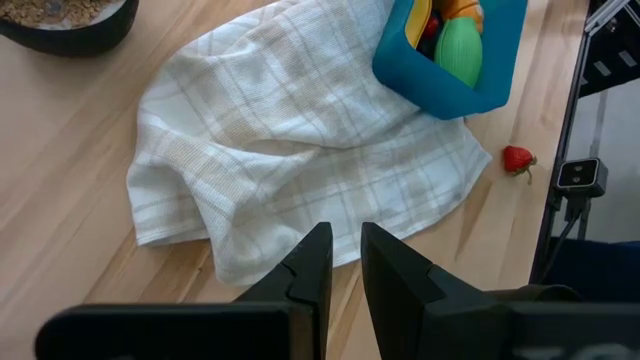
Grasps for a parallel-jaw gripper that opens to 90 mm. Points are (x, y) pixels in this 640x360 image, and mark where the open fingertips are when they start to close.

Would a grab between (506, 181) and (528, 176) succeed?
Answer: No

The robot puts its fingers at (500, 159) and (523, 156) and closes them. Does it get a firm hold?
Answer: Yes

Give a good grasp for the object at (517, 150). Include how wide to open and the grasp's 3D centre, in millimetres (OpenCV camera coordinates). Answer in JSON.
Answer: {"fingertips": [[506, 138], [518, 183]], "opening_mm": 60, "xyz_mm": [247, -28, 417]}

